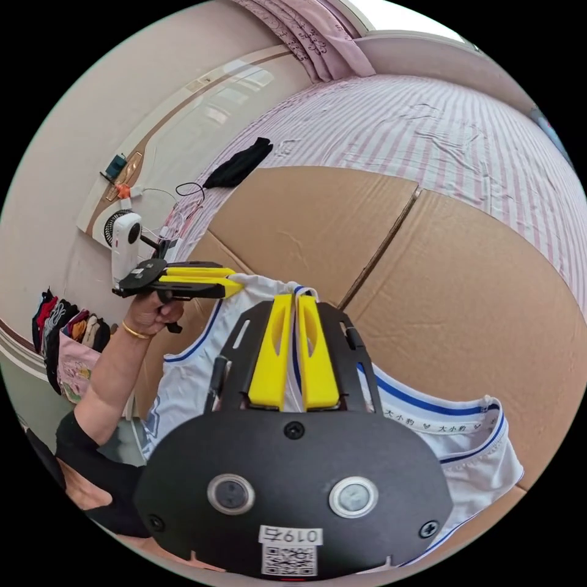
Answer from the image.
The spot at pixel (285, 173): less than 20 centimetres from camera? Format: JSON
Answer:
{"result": false}
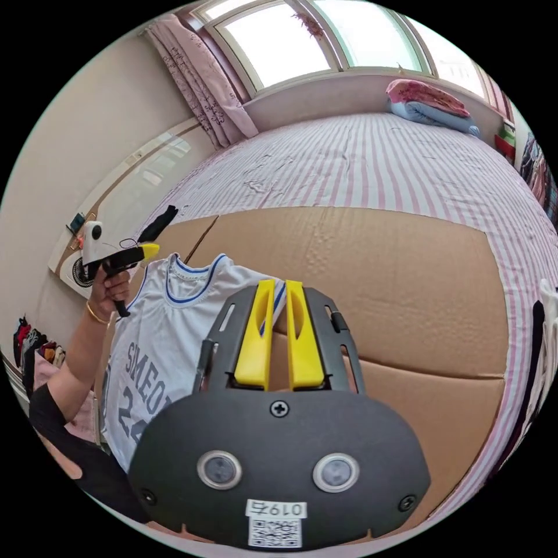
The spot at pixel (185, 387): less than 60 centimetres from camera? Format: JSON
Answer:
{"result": true}
